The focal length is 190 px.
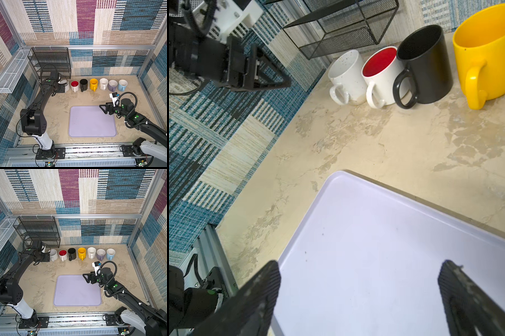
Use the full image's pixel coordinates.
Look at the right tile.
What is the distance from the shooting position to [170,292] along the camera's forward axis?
355 millimetres

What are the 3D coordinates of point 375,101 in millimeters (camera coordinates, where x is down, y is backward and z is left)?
(-145, -428, -92)

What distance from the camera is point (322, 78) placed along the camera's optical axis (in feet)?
2.429

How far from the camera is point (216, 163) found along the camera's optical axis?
2.214 feet

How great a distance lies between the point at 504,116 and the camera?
0.825 feet

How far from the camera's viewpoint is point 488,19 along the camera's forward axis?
24.5 cm

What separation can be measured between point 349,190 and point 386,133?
0.447 feet

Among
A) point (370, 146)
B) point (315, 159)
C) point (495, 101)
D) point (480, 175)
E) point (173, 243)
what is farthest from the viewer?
point (173, 243)

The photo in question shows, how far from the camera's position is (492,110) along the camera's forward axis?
0.877 feet

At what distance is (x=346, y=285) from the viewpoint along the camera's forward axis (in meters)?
0.284

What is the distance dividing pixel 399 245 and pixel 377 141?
0.666 feet

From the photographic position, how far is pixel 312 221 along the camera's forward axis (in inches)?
15.39

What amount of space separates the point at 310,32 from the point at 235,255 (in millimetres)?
736

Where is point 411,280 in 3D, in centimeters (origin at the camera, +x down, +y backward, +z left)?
(13.4, -23.2, -9.6)

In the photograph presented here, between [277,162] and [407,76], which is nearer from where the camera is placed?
[407,76]

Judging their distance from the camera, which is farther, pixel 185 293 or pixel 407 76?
pixel 185 293

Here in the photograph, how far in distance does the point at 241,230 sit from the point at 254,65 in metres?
0.409

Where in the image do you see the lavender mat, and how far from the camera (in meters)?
(384, 220), 0.293 meters
